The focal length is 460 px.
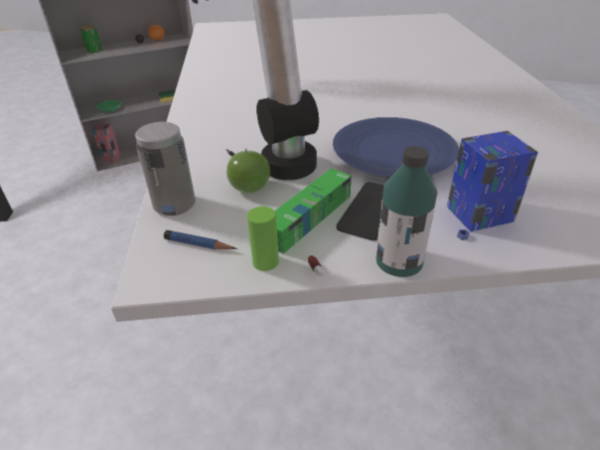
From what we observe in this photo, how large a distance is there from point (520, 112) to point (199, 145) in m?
0.72

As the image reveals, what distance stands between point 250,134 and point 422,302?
40.48 inches

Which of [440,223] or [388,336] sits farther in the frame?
[388,336]

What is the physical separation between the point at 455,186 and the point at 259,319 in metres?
1.08

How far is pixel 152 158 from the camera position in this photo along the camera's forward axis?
0.68 meters

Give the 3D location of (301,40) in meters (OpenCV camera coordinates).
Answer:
(0.005, -0.600, 1.492)

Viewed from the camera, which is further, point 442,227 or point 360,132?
point 360,132

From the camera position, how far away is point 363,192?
0.79 meters

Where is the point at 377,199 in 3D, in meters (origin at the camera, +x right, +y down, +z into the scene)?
(0.131, -0.043, 0.768)

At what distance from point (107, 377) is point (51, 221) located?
3.242 feet

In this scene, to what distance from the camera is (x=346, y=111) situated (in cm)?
105.9

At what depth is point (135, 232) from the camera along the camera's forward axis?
2.374ft

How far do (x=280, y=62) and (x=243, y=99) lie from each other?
398 millimetres

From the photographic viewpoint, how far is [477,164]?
25.84 inches

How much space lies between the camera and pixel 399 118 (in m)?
0.99

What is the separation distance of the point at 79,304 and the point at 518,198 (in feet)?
5.20

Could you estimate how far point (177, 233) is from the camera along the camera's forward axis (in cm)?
69.5

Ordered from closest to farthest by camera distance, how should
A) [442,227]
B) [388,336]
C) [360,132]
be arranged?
1. [442,227]
2. [360,132]
3. [388,336]

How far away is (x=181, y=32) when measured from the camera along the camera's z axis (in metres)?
2.46

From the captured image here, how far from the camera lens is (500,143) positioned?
666mm

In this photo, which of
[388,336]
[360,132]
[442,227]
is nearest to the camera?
[442,227]

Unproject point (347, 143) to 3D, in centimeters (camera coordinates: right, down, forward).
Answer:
(9.5, -16.3, 91.6)
